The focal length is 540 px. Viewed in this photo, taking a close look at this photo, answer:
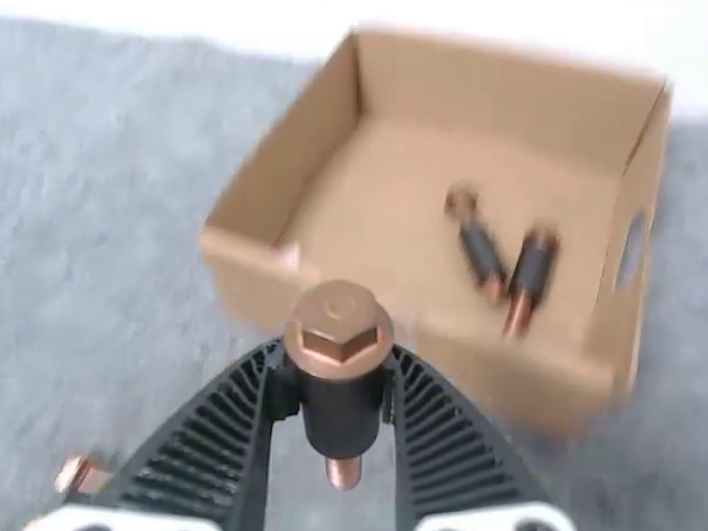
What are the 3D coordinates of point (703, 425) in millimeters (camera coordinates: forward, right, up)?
(249, 164, -75)

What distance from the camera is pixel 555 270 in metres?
0.303

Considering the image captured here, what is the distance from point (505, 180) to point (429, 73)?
0.084m

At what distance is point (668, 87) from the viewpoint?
0.288 metres

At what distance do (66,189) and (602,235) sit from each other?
344 millimetres

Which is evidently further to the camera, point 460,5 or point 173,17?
point 173,17

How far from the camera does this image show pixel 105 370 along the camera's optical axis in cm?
28.6

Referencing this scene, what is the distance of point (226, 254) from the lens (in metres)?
0.242

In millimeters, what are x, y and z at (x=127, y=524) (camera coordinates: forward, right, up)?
(73, -30, -35)

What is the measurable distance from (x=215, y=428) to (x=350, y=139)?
0.302 metres

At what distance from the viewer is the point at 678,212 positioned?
32.2 cm

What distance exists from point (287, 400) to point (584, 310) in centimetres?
21.7

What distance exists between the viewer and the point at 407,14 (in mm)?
384

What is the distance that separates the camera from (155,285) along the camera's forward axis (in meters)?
0.316

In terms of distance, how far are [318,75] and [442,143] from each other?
3.90 inches

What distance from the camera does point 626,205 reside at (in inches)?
11.91

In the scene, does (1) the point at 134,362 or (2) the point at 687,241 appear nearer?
(1) the point at 134,362

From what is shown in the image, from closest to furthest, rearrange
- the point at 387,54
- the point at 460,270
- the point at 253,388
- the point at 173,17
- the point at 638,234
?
the point at 253,388
the point at 638,234
the point at 460,270
the point at 387,54
the point at 173,17

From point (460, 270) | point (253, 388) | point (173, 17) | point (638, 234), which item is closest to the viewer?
point (253, 388)

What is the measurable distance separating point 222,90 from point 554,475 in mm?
349

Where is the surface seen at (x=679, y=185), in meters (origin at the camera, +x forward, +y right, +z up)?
(0.335, 0.205, 0.050)

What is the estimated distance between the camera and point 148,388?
278 mm

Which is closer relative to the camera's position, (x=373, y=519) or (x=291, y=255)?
(x=373, y=519)
